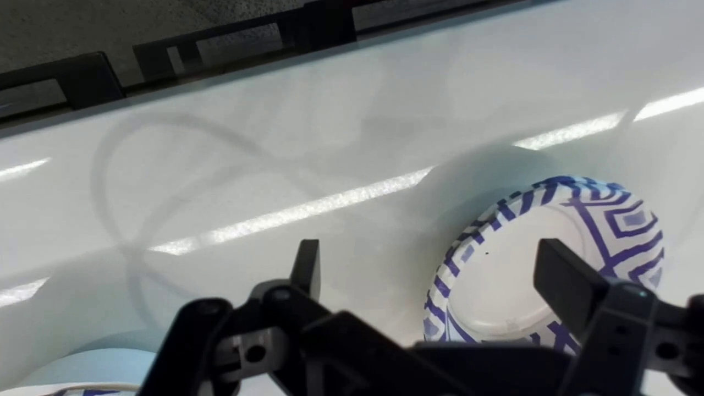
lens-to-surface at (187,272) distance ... 225 mm
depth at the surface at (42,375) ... 186 mm
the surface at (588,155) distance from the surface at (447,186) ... 95 mm
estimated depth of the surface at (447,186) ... 240 mm
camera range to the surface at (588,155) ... 254 mm
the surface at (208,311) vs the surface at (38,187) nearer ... the surface at (208,311)
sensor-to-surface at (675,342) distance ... 112 mm
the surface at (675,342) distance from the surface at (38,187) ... 255 mm
